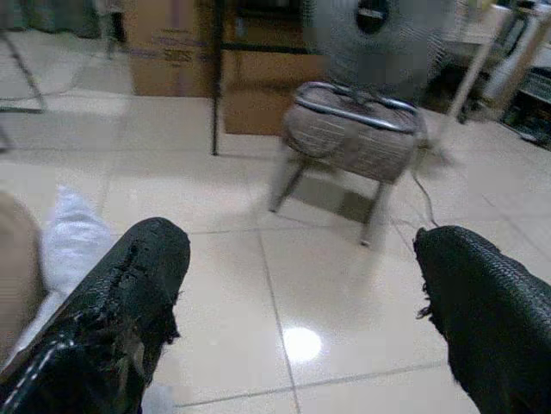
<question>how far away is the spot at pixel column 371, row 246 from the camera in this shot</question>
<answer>123.0 centimetres</answer>
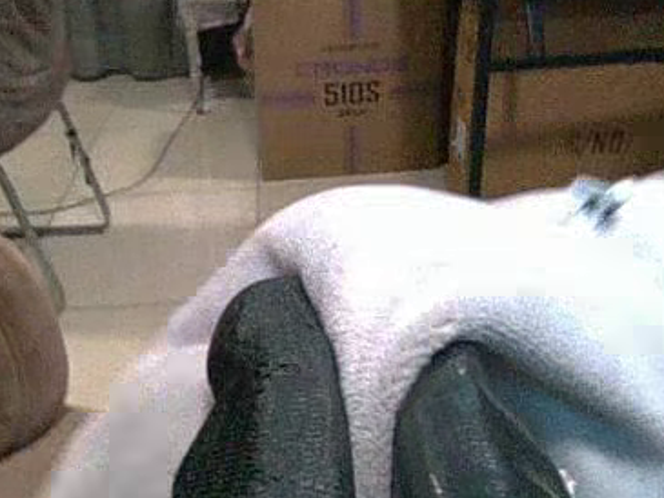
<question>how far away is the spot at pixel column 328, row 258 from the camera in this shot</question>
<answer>9.2 centimetres</answer>
